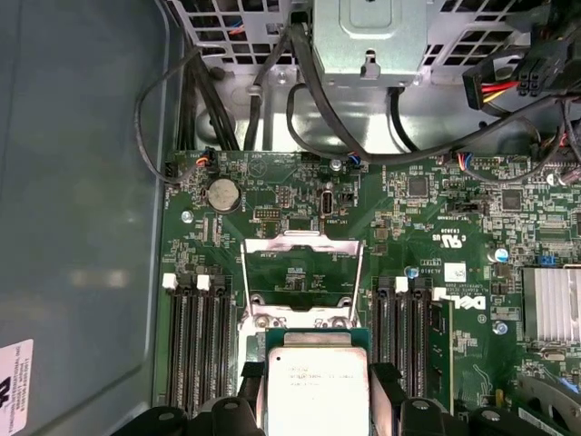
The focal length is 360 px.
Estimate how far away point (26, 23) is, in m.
0.11
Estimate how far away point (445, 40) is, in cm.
21.3
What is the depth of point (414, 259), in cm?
22.2
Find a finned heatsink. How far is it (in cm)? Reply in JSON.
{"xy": [552, 304], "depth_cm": 20.7}
